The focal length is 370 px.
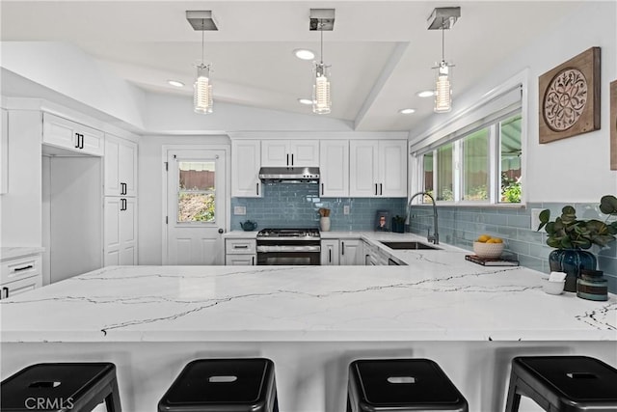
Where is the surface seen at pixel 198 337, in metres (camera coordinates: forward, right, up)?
(1.14, -0.34, -0.40)

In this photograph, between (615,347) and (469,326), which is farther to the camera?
(615,347)

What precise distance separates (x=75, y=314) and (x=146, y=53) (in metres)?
2.74

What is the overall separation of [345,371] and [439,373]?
0.38m

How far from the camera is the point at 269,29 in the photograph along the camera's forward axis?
1934 mm

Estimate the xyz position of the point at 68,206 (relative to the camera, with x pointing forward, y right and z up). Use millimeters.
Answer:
(4285, -2749, -11)

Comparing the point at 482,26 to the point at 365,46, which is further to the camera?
the point at 365,46

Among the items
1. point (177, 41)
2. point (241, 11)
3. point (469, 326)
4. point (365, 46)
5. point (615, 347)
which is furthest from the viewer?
point (365, 46)

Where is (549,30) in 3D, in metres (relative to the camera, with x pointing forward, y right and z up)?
(1.93, 1.25, 0.91)

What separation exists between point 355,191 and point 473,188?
6.30ft

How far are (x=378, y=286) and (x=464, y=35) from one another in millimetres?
1393

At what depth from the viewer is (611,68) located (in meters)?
1.57

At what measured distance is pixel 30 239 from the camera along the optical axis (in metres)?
3.29

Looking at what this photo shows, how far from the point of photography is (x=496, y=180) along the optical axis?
107 inches

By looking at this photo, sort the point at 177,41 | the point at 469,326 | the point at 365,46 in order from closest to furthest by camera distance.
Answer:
the point at 469,326
the point at 177,41
the point at 365,46

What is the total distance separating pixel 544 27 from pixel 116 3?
2.08 metres

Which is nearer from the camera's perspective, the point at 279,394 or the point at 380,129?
the point at 279,394

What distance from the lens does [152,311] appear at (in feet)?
4.31

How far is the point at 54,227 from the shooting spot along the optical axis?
4340 mm

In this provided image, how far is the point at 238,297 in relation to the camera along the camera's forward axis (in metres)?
1.49

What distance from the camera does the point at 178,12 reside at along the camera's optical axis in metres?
1.75

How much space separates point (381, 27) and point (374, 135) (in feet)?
9.79

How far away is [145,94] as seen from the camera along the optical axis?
485cm
